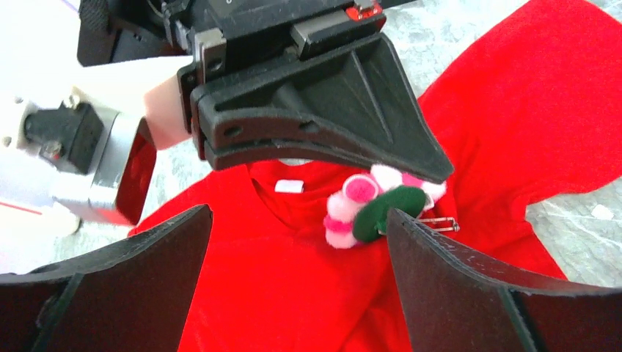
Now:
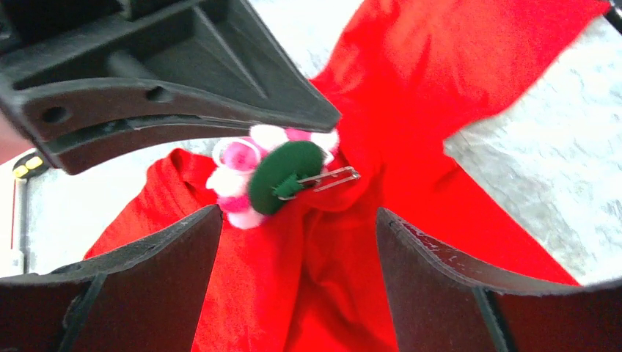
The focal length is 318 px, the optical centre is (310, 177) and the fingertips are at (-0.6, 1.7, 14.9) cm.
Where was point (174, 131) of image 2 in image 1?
[305, 153]
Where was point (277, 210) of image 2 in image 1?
[372, 241]
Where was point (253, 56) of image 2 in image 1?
[385, 98]
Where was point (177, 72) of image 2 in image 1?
[323, 106]
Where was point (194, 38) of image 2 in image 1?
[341, 75]
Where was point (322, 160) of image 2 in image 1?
[424, 206]
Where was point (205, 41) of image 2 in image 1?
[349, 79]
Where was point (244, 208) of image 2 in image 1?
[344, 232]
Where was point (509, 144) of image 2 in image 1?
[590, 223]
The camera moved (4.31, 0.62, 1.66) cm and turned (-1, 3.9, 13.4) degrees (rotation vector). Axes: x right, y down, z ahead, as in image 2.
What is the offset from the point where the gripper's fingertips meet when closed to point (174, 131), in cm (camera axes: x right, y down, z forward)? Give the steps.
In image 1: (305, 153)
Lens distortion: small
Corrected for the turn = (305, 153) rotated by (1, -3.9, -13.4) degrees = (277, 152)
Parallax in x = 277 - 174 = 103 px
Pixels from centre = 277 - 310 = -33 px
Depth = (focal length * move right - pixels from centre * move ahead) / parallax = (318 * 4.31 - (-33) * 1.66) / 103 = (1370.58 - (-54.78)) / 103 = 1425.36 / 103 = 13.8 cm
Right of the camera = (x - centre x) * depth / focal length = (174 - 310) * 13.8 / 318 = -5.9 cm
Down from the camera = (y - centre y) * depth / focal length = (131 - 177) * 13.8 / 318 = -2.0 cm
From the fingertips = (right, down, depth) - fingertips = (-5.9, -2.0, 13.8) - (-0.6, 1.7, 14.9) = (-5.3, -3.7, -1.1) cm
If I closed now, would that point be between the fingertips? no
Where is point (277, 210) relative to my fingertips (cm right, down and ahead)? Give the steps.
In image 1: (372, 241)
Lens distortion: small
Corrected for the turn = (372, 241) rotated by (1, -3.9, -13.4) degrees = (362, 221)
Parallax in x = 362 - 277 = 85 px
Pixels from centre = 362 - 310 = 52 px
Depth = (focal length * move right - pixels from centre * move ahead) / parallax = (318 * 4.31 - 52 * 1.66) / 85 = (1370.58 - 86.32) / 85 = 1284.26 / 85 = 15.1 cm
Right of the camera = (x - centre x) * depth / focal length = (277 - 310) * 15.1 / 318 = -1.6 cm
Down from the camera = (y - centre y) * depth / focal length = (210 - 177) * 15.1 / 318 = 1.6 cm
From the fingertips = (right, down, depth) - fingertips = (-1.6, 1.6, 15.1) - (-0.6, 1.7, 14.9) = (-1.0, -0.1, 0.2) cm
If I closed now, would that point be between the fingertips? yes
